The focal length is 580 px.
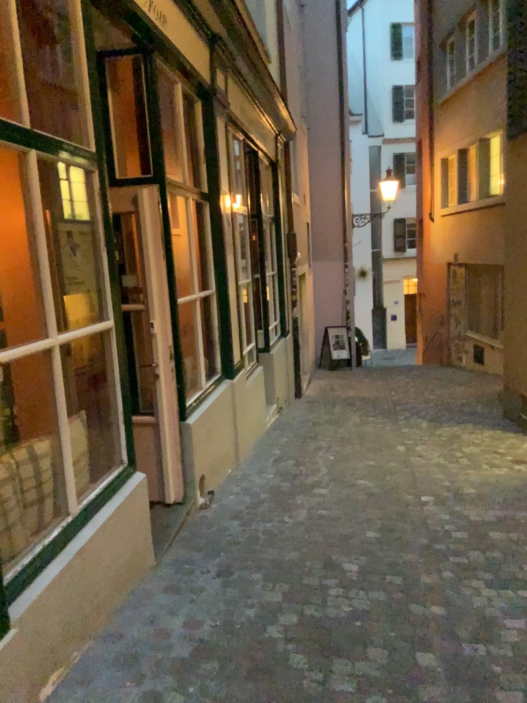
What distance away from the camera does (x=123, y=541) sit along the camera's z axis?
108 inches

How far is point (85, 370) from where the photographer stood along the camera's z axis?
8.86 ft

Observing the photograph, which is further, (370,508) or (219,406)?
(219,406)

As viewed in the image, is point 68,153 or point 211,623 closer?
point 68,153

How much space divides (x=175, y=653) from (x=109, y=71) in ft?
8.91

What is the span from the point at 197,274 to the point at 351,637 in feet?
9.32

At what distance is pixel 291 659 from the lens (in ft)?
7.35

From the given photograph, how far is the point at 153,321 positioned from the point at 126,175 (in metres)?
0.88

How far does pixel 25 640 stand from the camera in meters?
1.95

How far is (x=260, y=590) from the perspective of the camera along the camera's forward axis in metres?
2.80

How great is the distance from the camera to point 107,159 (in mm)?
2867

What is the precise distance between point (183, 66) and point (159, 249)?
144 cm

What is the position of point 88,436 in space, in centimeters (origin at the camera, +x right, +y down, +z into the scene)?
(-82, 43, 271)

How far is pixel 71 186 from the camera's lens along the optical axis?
2574 millimetres

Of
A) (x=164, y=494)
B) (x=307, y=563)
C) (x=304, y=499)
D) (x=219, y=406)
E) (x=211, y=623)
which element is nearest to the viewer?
(x=211, y=623)

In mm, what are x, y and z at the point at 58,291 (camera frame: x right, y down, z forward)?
(-891, -229, 2521)

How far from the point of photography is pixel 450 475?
15.1ft

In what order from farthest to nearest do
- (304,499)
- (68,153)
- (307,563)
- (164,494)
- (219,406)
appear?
(219,406)
(304,499)
(164,494)
(307,563)
(68,153)

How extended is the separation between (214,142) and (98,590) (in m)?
3.65

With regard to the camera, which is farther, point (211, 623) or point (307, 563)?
point (307, 563)

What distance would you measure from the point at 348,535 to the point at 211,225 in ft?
8.78

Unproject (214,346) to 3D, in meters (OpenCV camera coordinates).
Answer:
(-0.39, 0.02, 4.72)

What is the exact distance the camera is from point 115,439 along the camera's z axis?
2.95m
